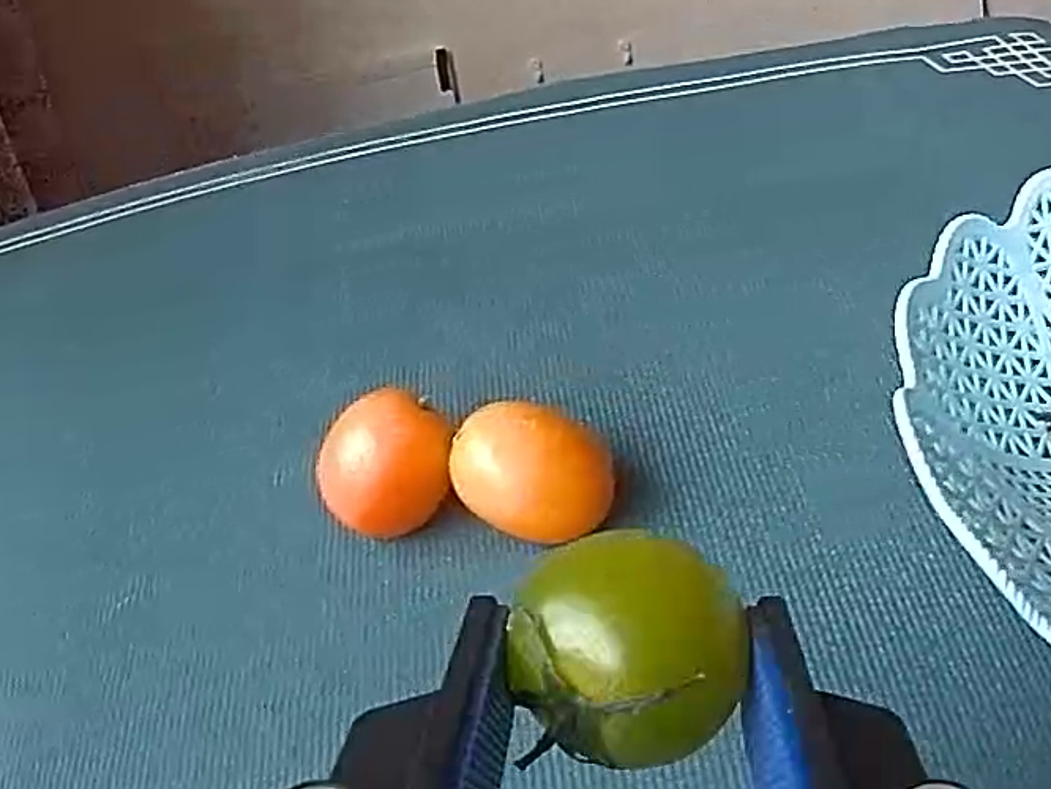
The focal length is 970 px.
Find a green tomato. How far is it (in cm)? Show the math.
Location: (625, 636)
Endpoints: (507, 649), (748, 649)
Apparent size = 748 − 507 = 241 px
Physical size ≈ 2.8 cm
Distance from the camera = focal length × physical size / apparent size = 970 × 2.8 / 241 = 11.3 cm
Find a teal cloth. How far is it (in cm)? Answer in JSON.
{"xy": [2, 565], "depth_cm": 26.9}
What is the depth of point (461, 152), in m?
0.464
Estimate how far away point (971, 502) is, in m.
0.226
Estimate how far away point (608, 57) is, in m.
1.435
